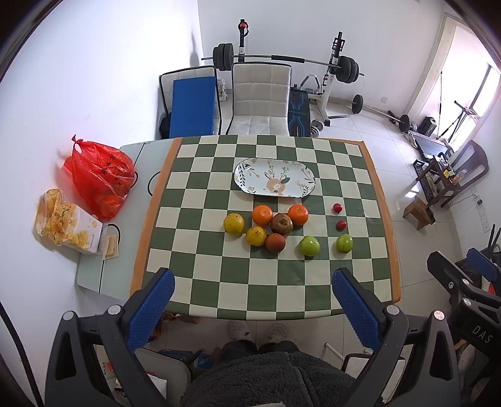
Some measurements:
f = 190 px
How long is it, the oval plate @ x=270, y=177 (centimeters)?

28 centimeters

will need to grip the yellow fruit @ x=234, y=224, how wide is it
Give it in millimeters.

59 millimeters

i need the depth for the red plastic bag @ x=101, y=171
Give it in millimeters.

491 millimeters

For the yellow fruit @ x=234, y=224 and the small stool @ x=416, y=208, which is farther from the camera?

The small stool

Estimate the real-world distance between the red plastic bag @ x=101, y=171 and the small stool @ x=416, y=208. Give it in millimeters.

2094 millimeters

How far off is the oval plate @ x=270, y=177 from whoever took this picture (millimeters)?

654 millimeters

